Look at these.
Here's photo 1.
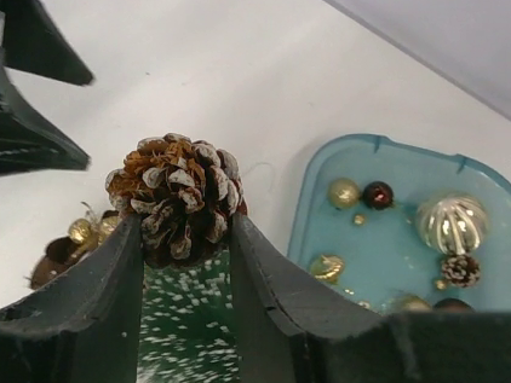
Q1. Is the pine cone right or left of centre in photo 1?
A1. left

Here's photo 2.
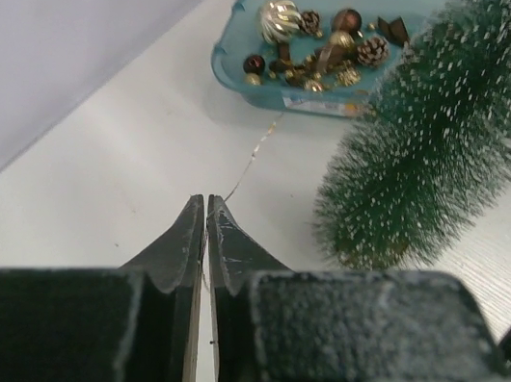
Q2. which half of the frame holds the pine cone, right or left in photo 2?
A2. right

